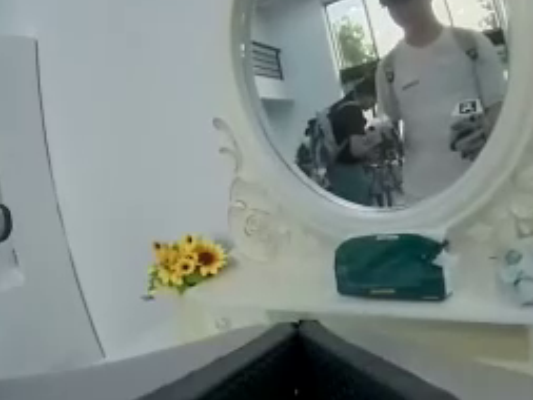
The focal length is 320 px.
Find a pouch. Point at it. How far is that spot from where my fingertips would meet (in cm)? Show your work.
Where the fingertips would meet: pixel (278, 317), depth ≈ 10.7 cm
Pouch: pixel (390, 264), depth ≈ 40.4 cm
Forward = object depth − fingertip depth = 40.4 − 10.7 = 29.7 cm
Right of the fingertips ≈ 13.0 cm
Down from the fingertips ≈ 7.5 cm
Total distance = √(forward² + right² + down²) = √(29.7² + 13.0² + 7.5²) = 33.3 cm
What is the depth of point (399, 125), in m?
0.492
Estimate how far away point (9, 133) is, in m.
1.164
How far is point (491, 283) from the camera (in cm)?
37.0
